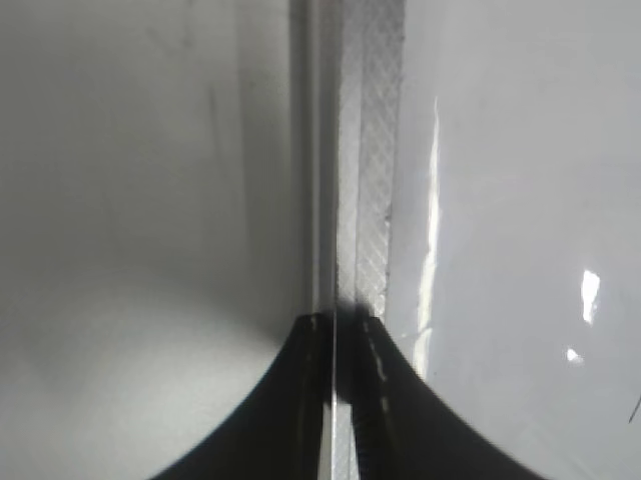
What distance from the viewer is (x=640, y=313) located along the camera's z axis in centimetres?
17.4

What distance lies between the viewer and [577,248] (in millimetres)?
150

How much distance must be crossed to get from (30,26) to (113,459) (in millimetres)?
93

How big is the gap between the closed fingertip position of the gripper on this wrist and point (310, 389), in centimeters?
3.4

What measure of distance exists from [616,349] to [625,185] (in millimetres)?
64

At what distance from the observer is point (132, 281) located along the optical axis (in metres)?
0.106

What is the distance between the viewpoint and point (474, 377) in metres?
0.153

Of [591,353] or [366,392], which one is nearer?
[366,392]

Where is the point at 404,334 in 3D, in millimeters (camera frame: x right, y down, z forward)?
(23, 31, 137)

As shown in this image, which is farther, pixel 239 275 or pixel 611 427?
pixel 611 427

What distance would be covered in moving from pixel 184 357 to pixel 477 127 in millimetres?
90

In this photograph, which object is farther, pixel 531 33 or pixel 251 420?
pixel 531 33

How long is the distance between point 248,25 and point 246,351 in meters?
0.075

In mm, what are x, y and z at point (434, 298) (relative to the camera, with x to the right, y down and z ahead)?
(31, 21, 135)

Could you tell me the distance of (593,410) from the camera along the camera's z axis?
0.184m

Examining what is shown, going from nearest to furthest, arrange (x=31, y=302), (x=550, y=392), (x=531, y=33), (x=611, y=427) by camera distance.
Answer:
(x=31, y=302) → (x=531, y=33) → (x=550, y=392) → (x=611, y=427)

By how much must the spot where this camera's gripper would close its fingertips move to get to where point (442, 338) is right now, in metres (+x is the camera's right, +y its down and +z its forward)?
(0.032, -0.002, 0.022)

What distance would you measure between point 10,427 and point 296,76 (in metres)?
0.094

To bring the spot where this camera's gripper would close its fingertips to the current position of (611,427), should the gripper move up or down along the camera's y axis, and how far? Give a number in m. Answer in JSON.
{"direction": "down", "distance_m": 0.044}

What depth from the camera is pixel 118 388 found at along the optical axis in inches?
4.43

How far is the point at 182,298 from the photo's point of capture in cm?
11.2

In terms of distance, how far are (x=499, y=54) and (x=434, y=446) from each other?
90mm

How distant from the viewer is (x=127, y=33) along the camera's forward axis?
0.287 ft

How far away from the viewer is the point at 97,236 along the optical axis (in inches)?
3.92

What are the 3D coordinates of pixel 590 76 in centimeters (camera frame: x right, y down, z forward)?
(7.1, -3.9, 13.1)

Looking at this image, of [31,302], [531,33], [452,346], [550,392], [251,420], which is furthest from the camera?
[550,392]

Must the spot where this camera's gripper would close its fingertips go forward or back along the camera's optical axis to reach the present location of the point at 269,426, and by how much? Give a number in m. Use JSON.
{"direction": "back", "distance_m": 0.045}
